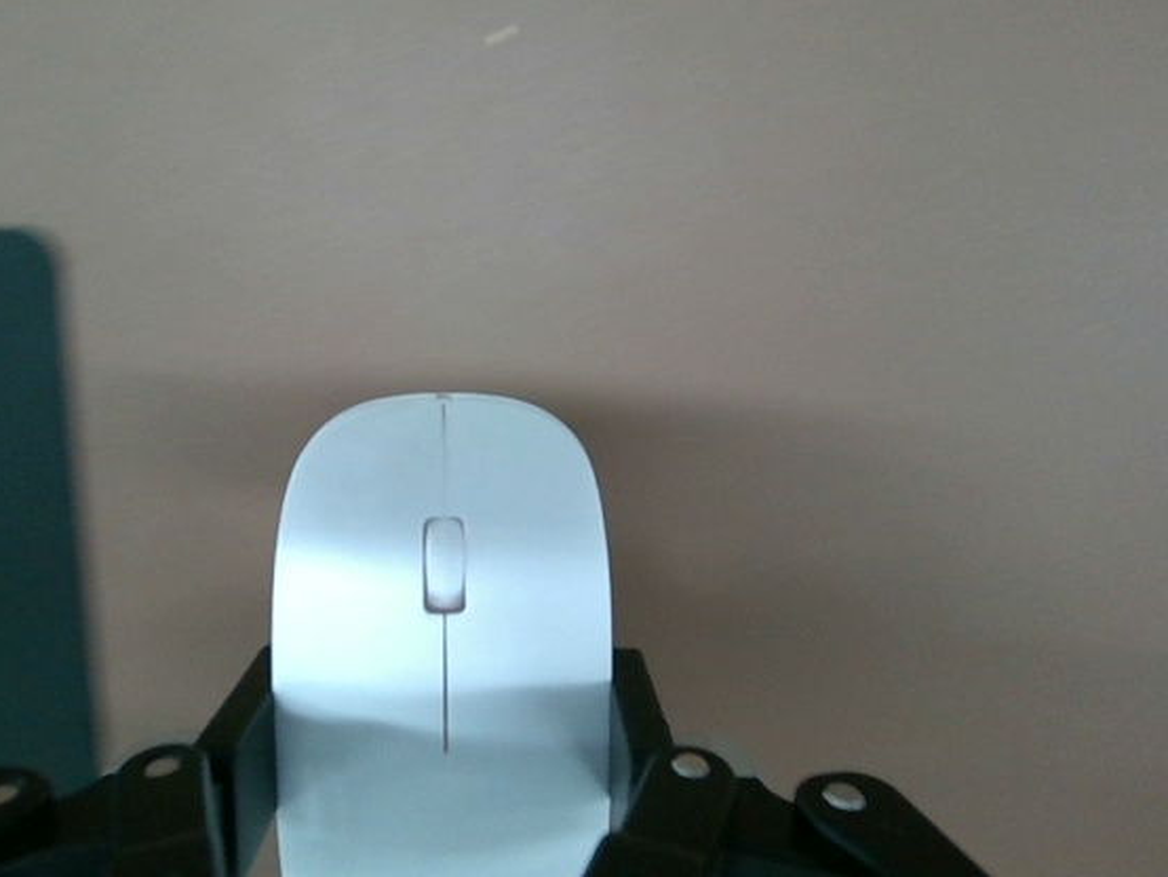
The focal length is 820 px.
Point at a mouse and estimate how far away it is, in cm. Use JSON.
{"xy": [439, 629], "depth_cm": 13.4}
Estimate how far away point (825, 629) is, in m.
0.24
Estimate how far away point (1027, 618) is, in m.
0.24
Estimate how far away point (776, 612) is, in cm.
23.9
